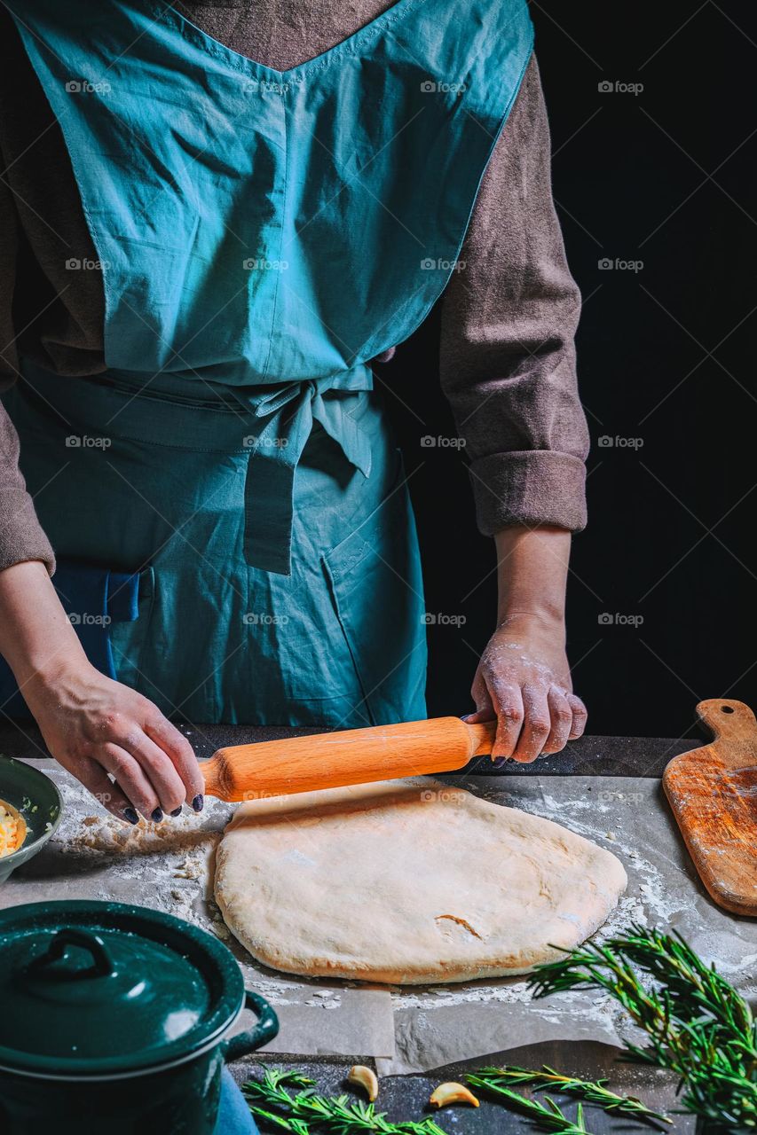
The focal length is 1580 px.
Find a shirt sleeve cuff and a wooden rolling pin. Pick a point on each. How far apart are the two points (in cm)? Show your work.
Shirt sleeve cuff: pixel (529, 490), depth ≈ 145.9 cm
Wooden rolling pin: pixel (343, 758), depth ≈ 128.2 cm
Difference in the image plane ≈ 28.1 cm
Depth difference = 145.9 - 128.2 = 17.7 cm
Distance = √(difference in the image plane² + depth difference²) = √(28.1² + 17.7²) = 33.2 cm
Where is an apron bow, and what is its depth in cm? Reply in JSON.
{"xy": [287, 453], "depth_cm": 142.3}
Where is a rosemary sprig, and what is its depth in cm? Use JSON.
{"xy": [565, 1085], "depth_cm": 102.5}
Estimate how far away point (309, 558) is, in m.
1.525
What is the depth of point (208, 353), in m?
1.363
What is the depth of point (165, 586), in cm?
150.6
